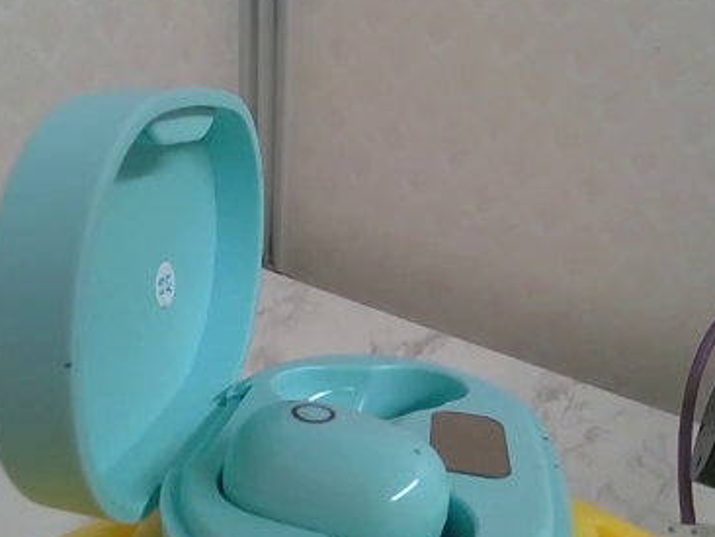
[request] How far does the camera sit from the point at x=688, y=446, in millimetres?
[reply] The camera is 389 millimetres from the point at x=688, y=446.
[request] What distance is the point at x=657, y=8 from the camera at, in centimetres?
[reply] The camera is 60.9 centimetres from the point at x=657, y=8.
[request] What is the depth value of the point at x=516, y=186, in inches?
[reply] 28.5 inches.
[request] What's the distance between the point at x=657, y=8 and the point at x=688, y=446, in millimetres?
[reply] About 373 millimetres apart.
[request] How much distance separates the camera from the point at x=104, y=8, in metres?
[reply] It's about 0.597 metres away.
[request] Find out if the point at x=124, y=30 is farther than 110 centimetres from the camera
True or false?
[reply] False.
